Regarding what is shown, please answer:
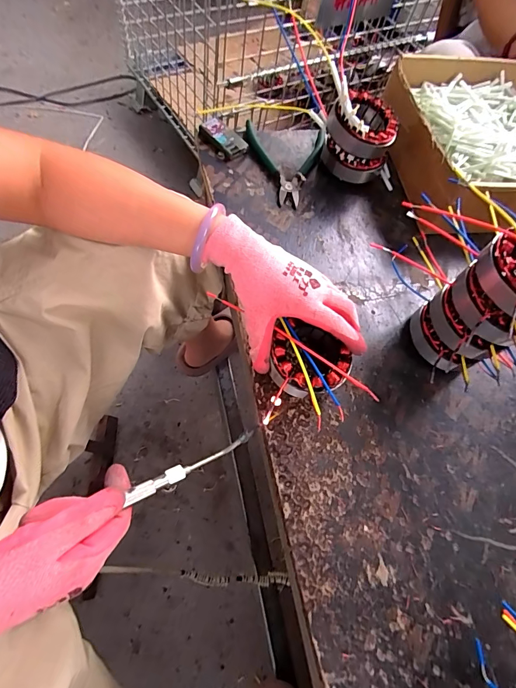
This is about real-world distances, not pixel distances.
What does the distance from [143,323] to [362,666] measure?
0.38 m

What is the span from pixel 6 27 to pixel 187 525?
2.00 meters

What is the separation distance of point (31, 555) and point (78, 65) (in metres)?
1.79

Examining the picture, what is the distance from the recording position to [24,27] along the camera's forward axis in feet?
4.94

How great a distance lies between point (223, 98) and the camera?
937mm

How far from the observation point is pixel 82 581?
0.828ft

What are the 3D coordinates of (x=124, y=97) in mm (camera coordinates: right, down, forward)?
(-492, -905, 1364)

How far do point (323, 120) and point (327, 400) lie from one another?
14.61 inches

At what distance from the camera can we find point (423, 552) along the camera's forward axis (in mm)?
350

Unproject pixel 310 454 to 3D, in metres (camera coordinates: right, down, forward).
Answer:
(0.053, 0.110, 0.370)

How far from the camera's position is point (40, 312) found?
0.38 metres

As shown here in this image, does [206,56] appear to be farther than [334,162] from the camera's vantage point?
Yes

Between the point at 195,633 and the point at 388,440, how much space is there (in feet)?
2.13

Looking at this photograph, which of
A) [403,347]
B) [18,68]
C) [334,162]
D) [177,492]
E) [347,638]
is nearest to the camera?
[347,638]

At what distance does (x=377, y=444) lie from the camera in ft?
1.26

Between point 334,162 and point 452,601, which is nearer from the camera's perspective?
point 452,601

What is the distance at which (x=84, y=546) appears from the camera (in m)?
0.26

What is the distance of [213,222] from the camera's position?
34.5 centimetres

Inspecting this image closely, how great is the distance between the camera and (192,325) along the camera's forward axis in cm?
59.5

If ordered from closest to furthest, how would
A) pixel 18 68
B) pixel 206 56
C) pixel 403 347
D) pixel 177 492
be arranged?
pixel 403 347 < pixel 177 492 < pixel 206 56 < pixel 18 68

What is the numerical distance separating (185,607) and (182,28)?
143.4cm

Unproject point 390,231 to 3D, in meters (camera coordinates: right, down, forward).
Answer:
(0.180, -0.153, 0.505)

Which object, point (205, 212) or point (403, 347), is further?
point (403, 347)
